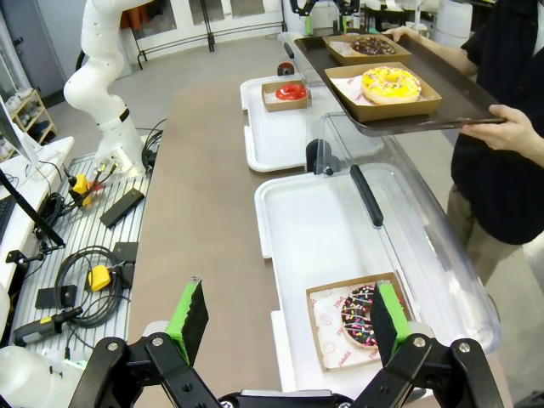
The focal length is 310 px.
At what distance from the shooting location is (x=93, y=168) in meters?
1.013

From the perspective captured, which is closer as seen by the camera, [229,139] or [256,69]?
[229,139]

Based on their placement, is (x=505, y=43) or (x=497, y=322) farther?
(x=505, y=43)

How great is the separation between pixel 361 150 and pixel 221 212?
315 mm

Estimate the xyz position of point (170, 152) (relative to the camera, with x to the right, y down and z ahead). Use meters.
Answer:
(-0.274, -0.157, 0.783)

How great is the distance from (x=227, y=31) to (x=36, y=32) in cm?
267.7

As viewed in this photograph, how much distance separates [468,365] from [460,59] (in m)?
0.759

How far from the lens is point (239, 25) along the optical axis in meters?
3.616

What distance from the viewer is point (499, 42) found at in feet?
1.407

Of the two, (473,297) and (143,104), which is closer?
(473,297)

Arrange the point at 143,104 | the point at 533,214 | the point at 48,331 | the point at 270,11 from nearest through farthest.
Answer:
the point at 533,214 < the point at 48,331 < the point at 143,104 < the point at 270,11

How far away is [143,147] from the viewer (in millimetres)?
994

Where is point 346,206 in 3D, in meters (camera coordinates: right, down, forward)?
(0.142, -0.010, 0.583)

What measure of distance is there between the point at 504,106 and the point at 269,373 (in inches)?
21.14

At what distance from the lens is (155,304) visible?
0.497 metres

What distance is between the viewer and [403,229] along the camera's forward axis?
32.5 centimetres

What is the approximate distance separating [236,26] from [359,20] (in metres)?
1.845

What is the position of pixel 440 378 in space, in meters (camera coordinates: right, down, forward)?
(0.058, 0.058, 0.084)

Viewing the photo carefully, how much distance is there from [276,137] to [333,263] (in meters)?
0.376

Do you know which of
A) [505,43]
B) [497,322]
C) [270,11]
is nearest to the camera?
[497,322]

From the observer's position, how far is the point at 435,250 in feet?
1.041

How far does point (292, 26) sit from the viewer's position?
345.4 cm

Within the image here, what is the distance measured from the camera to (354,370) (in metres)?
0.384
